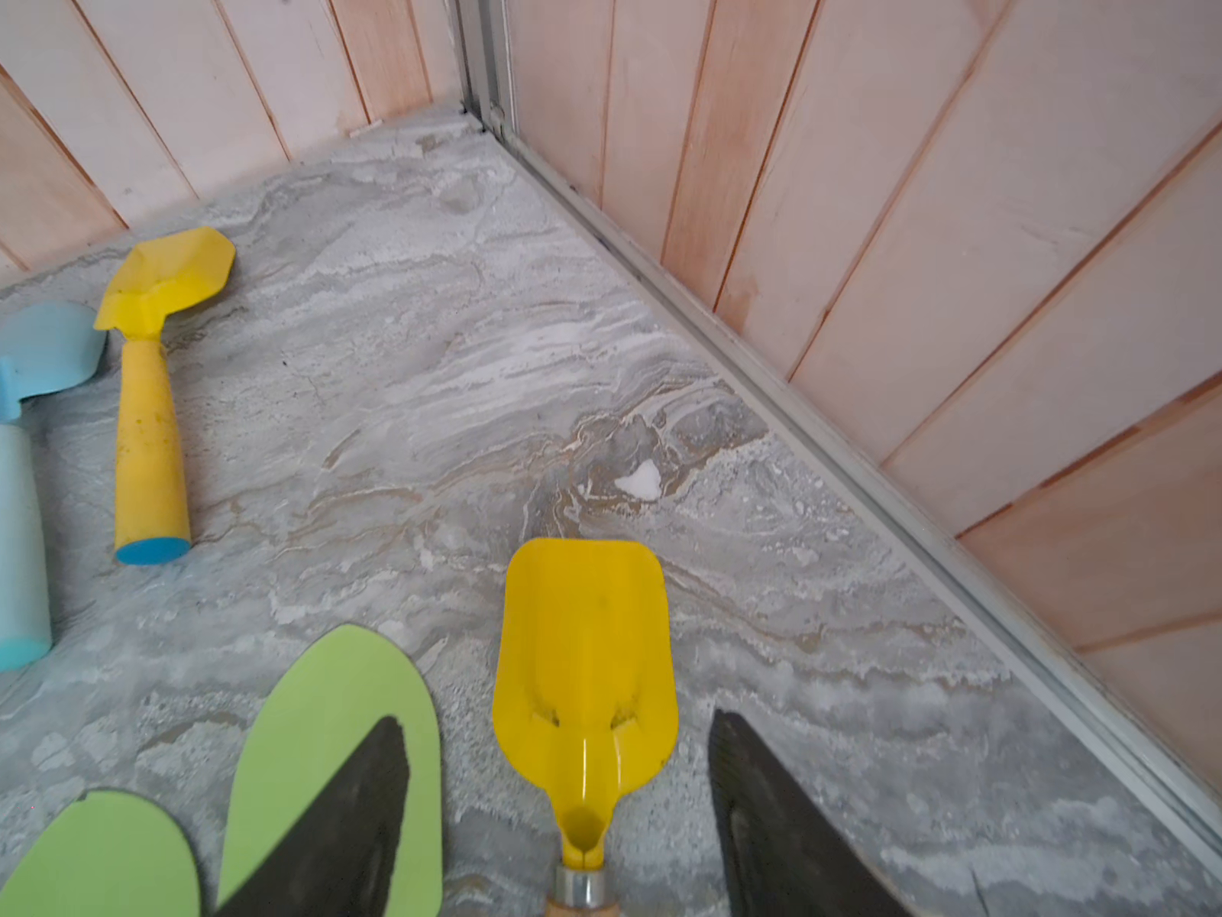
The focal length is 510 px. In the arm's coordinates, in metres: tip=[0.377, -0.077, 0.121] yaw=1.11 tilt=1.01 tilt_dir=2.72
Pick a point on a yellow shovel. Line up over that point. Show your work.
Yellow shovel: pixel (586, 667)
Spot straight below the gripper: (579, 764)
Offset right in the image ~ 0.002 m
Offset up in the image ~ 0.028 m
Image right, in the arm's axes = (cos(yaw), sin(yaw)) = (cos(1.11), sin(1.11)) = (0.445, 0.896)
Image up, in the arm's axes = (-sin(yaw), cos(yaw)) = (-0.896, 0.445)
Move = offset right * image right + offset up * image up = 0.002 * (0.445, 0.896) + 0.028 * (-0.896, 0.445) = (-0.024, 0.014) m
New position = tip + move = (0.377, -0.077) + (-0.024, 0.014) = (0.353, -0.063) m
Length of the move = sqrt((-0.024)**2 + 0.014**2) = 0.028 m
Already lined up (within 0.02 m)? 0.028 >= 0.02, so no
